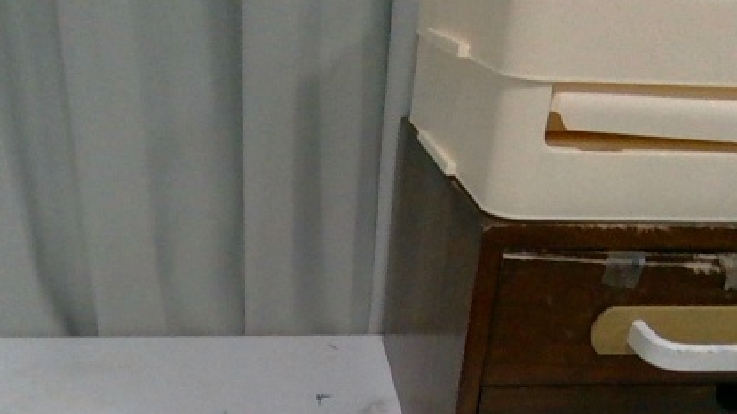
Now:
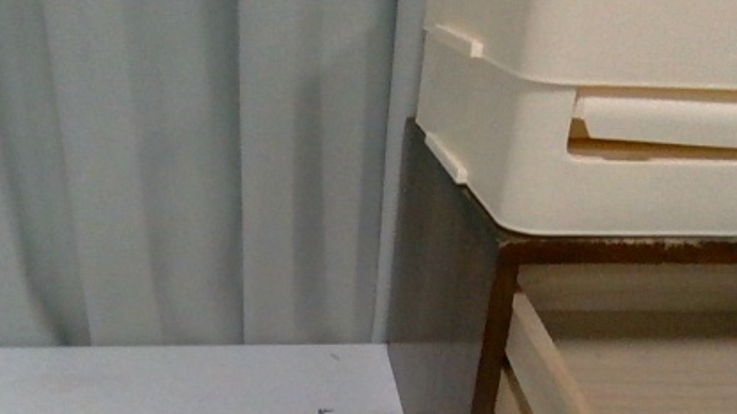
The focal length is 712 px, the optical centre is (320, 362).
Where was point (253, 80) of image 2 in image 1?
[255, 81]
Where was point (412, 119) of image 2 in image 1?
[406, 118]
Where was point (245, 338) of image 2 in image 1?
[247, 329]
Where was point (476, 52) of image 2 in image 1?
[463, 53]
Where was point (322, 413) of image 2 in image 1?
[320, 398]
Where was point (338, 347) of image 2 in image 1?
[336, 338]
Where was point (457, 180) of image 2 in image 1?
[446, 172]
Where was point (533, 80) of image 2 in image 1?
[513, 77]
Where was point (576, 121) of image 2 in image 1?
[553, 115]
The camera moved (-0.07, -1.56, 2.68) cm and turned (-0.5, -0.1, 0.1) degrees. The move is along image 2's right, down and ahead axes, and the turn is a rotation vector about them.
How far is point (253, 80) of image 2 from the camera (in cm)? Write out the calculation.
Match in image 1: (255, 81)
Lens distortion: small
Without the rotation = (255, 81) rotated by (0.5, 0.1, -0.1) degrees = (256, 74)
Shift in y = 74 − 80 = -6 px, too small to triangulate
Depth ≈ 54.1 cm
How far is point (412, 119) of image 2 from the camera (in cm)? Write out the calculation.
Match in image 1: (406, 118)
Lens distortion: small
Without the rotation = (406, 118) rotated by (0.5, 0.1, -0.1) degrees = (407, 111)
Shift in y = 111 − 119 = -8 px, too small to triangulate
Depth ≈ 54.6 cm
